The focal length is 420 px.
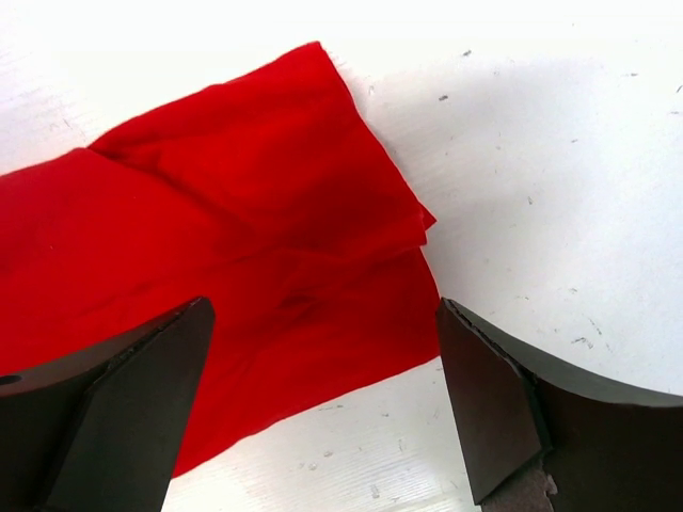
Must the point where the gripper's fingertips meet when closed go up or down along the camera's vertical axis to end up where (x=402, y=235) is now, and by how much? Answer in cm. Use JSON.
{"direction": "up", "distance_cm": 3.1}

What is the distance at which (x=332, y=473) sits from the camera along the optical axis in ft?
0.96

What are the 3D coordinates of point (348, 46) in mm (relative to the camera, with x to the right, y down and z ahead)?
(3, -100, 192)

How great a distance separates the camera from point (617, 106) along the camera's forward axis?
20.9 cm

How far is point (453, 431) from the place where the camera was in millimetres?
287

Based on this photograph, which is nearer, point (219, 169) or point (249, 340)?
point (219, 169)

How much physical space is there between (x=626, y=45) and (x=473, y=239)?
0.383ft

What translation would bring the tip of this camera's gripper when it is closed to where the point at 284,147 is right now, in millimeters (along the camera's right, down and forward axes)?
(-22, -73, 56)

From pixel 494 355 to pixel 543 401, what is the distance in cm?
2.2

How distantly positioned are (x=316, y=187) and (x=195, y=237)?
0.07 m

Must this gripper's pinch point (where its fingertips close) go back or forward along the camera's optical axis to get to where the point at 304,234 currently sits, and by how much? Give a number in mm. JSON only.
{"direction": "forward", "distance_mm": 74}

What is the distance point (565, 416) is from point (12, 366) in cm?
28.8

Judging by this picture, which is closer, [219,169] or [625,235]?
[219,169]

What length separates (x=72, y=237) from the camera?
0.21 metres

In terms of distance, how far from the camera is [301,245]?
8.88 inches

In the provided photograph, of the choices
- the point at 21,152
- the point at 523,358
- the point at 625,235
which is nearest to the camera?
the point at 523,358

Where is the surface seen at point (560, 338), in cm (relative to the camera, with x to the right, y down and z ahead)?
(13.8, 4.8, 26.2)

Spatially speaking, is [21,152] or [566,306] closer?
[21,152]

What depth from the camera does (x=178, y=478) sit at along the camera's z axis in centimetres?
28.7

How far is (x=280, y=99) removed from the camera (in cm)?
19.7

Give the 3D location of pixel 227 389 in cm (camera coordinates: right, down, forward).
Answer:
(-7.0, 7.8, 25.6)

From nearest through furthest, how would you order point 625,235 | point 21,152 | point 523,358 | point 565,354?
point 523,358, point 21,152, point 625,235, point 565,354

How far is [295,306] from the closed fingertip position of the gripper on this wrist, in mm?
92

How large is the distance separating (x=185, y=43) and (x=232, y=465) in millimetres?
259

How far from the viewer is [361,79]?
198 mm

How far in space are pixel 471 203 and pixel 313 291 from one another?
0.10m

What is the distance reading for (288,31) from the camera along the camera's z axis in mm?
187
